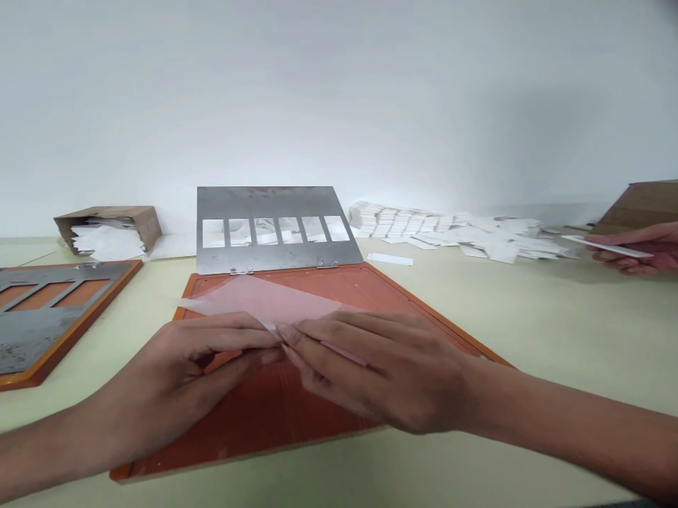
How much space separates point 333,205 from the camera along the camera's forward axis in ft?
1.550

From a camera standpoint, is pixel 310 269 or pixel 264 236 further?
pixel 264 236

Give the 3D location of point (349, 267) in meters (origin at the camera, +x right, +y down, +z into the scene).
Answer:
(0.015, 0.032, 0.401)

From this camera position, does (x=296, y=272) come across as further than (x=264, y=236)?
No

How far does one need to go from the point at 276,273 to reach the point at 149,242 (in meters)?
0.335

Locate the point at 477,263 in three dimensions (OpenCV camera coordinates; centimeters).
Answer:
(26.0, 2.4, 51.7)

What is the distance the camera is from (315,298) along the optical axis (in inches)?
11.62

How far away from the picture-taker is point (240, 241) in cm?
46.3

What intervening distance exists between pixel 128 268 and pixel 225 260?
0.166 m

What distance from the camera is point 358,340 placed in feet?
0.416

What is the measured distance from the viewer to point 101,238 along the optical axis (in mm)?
339

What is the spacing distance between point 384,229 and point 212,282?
472 millimetres

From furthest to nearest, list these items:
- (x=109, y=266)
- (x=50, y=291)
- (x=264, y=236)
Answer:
(x=264, y=236) > (x=109, y=266) > (x=50, y=291)

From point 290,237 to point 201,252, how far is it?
18.7 centimetres

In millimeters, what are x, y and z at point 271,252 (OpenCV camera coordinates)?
(-114, -4, 366)

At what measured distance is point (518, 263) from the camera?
21.42 inches

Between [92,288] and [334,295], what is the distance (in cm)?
34.1

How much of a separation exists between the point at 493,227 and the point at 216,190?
69.4 centimetres

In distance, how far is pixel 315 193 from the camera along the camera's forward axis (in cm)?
47.0

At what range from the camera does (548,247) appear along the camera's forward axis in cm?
61.7

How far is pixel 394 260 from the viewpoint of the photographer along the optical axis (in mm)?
480

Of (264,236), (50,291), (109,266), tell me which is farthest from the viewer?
(264,236)
